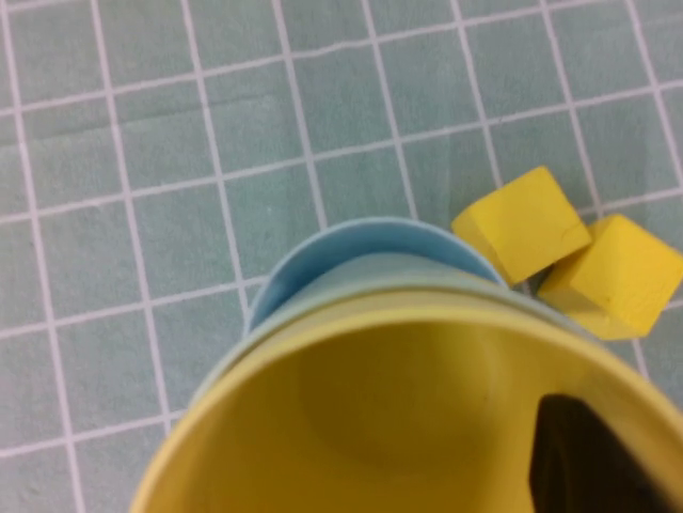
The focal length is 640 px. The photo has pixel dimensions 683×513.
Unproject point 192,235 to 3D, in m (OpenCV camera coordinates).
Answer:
(-0.063, -0.013, 0.290)

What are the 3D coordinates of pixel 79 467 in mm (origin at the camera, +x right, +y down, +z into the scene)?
(-106, 85, 272)

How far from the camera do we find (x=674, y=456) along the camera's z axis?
0.300 feet

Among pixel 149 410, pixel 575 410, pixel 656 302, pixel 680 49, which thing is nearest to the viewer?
pixel 575 410

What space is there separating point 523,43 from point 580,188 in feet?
0.242

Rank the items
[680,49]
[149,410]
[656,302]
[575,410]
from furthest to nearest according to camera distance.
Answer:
1. [680,49]
2. [149,410]
3. [656,302]
4. [575,410]

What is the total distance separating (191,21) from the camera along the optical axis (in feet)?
0.991

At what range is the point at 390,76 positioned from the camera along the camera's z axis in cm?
30.1

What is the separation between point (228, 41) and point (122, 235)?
0.336ft

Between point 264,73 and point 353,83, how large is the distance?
0.137 feet

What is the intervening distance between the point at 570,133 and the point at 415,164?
7.3 cm

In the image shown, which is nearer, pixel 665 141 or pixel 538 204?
pixel 538 204

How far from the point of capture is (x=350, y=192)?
0.962 feet

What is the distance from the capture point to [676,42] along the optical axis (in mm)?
308

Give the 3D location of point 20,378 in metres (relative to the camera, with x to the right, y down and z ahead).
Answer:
(-0.133, 0.049, 0.278)

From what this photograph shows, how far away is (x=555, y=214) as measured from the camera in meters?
0.258

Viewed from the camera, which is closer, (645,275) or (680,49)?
(645,275)

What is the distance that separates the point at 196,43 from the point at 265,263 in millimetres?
108

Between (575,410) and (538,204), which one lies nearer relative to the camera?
(575,410)

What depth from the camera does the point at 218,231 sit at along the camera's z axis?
0.956 ft

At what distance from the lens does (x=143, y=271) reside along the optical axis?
0.287m

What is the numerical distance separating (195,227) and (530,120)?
0.162 m

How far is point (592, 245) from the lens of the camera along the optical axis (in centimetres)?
25.4
